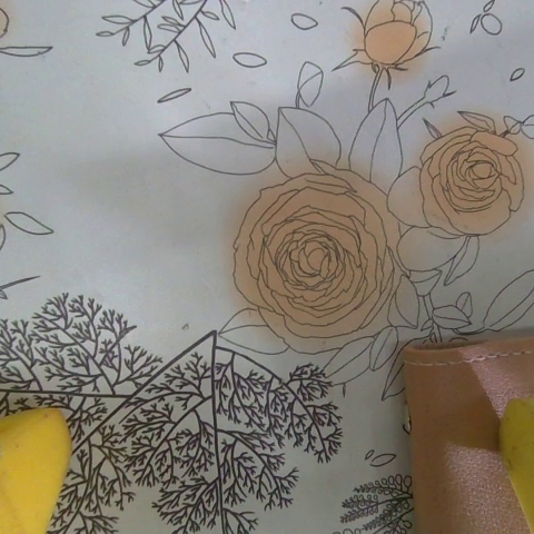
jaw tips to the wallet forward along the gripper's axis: 0.5 cm
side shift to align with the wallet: Right 3.9 cm
